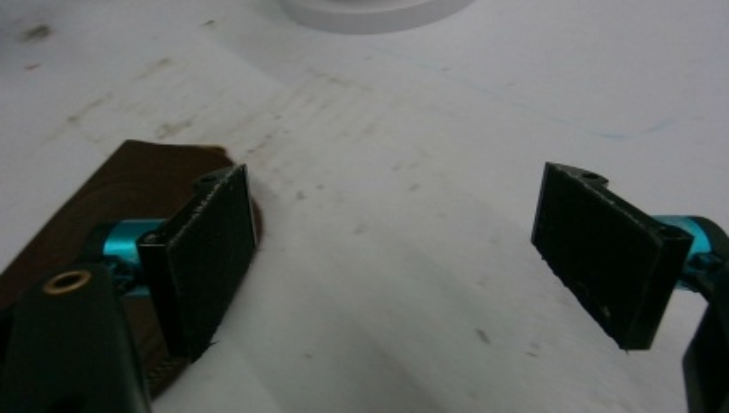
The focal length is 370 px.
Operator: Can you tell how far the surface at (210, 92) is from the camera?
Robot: It's 233mm away.
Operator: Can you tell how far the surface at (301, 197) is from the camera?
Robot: It's 176mm away.
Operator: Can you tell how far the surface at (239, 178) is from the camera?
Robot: It's 104mm away.
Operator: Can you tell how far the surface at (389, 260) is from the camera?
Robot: It's 152mm away.
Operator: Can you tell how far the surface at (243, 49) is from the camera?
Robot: It's 257mm away.
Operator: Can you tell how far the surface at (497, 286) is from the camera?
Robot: It's 141mm away.
